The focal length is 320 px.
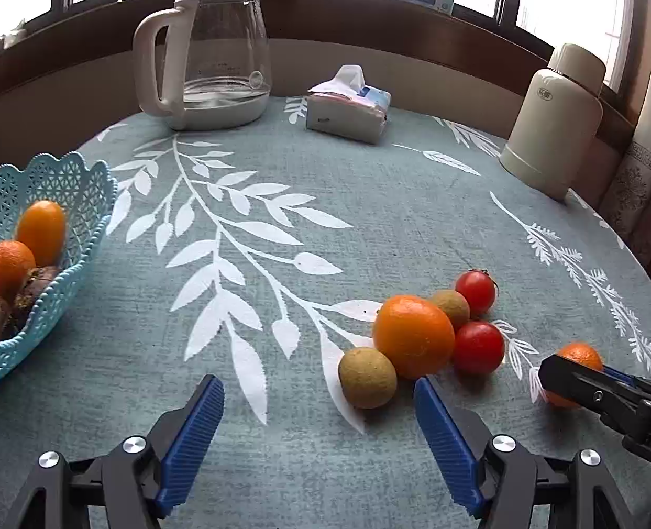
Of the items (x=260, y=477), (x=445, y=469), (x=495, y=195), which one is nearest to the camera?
(x=445, y=469)

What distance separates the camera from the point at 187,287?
172mm

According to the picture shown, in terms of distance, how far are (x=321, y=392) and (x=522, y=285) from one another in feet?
0.607

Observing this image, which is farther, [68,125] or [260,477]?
[68,125]

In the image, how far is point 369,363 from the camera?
0.429 feet

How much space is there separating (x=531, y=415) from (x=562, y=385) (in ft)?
0.112

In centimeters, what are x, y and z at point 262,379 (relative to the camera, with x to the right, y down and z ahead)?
(-2.9, 5.3, 14.0)

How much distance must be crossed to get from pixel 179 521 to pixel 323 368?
0.097m

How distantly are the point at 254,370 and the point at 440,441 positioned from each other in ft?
0.298

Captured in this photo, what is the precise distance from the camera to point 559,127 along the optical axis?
0.338 m

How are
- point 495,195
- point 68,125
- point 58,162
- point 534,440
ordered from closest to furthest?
1. point 534,440
2. point 58,162
3. point 495,195
4. point 68,125

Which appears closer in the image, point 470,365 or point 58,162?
point 470,365

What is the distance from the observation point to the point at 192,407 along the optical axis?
0.084m

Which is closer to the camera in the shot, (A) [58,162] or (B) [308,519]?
(B) [308,519]

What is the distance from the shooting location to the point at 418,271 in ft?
0.699

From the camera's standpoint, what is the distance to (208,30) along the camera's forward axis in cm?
29.2

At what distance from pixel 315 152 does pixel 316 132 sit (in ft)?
0.255

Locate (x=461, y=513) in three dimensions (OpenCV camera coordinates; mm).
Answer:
(60, 104, 98)

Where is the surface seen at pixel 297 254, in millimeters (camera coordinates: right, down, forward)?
(-18, -6, 206)

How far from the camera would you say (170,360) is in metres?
0.137

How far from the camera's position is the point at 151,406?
117 millimetres

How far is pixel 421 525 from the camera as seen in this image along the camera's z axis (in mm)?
94

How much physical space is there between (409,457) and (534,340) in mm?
129
